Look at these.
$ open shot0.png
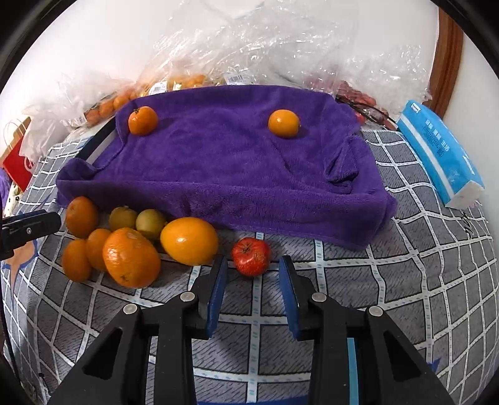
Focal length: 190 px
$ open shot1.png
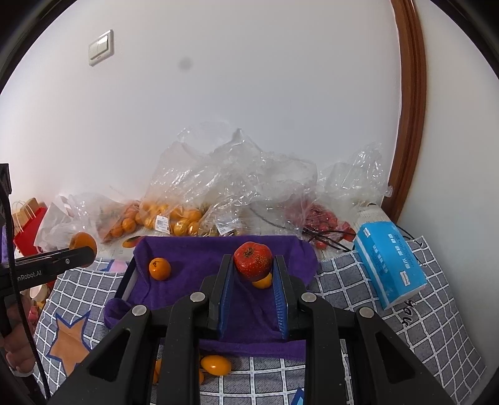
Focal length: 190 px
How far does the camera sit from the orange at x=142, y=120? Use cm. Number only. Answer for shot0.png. 19.8
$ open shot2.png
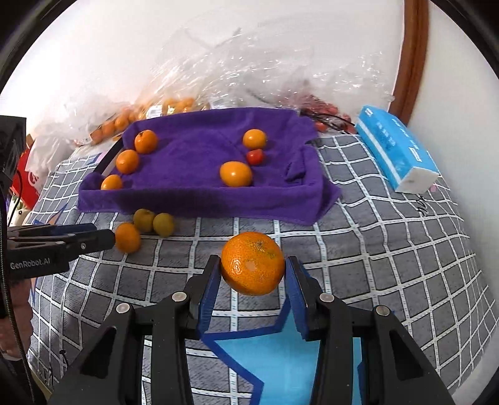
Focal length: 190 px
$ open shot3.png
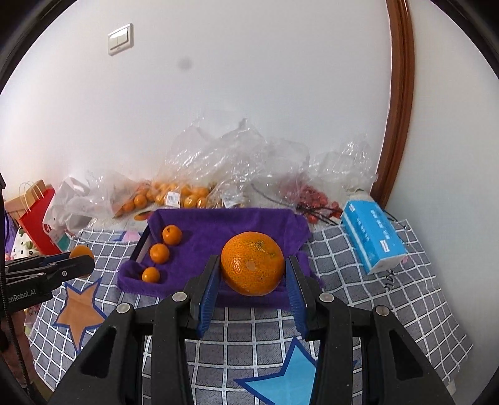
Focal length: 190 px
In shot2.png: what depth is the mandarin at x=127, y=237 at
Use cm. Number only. 16.8
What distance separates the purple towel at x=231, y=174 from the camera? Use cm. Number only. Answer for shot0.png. 16.8
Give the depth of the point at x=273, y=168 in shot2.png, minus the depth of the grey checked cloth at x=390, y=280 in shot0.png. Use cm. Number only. 13.9
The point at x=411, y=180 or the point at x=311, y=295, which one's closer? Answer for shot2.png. point at x=311, y=295
